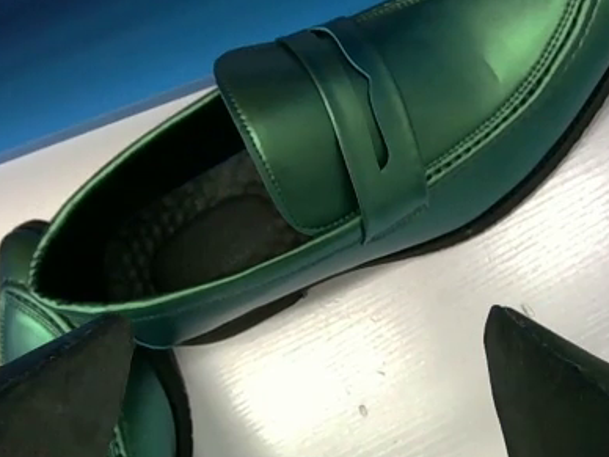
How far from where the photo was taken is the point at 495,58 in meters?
0.245

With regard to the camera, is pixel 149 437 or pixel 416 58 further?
pixel 149 437

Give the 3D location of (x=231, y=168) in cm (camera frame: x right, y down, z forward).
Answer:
(-3.3, -2.7, 28.8)

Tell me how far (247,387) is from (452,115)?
0.567 feet

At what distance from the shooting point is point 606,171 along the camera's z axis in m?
0.272

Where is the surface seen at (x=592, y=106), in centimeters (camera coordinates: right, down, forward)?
(12.5, -5.3, 26.4)

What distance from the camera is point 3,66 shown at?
39.7cm

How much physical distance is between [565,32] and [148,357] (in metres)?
0.245

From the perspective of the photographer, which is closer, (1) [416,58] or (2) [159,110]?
(1) [416,58]

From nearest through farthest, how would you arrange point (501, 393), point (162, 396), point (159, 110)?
point (501, 393) < point (162, 396) < point (159, 110)

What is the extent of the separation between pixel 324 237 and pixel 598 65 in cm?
13.4

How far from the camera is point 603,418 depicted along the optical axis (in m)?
0.084

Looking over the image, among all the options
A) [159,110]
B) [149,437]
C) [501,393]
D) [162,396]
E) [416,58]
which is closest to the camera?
[501,393]

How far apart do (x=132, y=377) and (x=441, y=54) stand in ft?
0.675

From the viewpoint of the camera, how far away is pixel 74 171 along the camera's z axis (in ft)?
1.246

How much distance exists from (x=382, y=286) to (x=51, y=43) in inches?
9.95

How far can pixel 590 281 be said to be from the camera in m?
0.269

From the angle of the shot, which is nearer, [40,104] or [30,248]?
[30,248]

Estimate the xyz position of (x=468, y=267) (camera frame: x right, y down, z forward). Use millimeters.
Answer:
(77, 19, 289)

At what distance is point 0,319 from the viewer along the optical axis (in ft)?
1.036

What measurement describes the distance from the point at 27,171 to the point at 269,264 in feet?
0.745

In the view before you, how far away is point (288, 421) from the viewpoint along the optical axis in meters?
0.310

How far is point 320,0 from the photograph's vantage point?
1.067ft
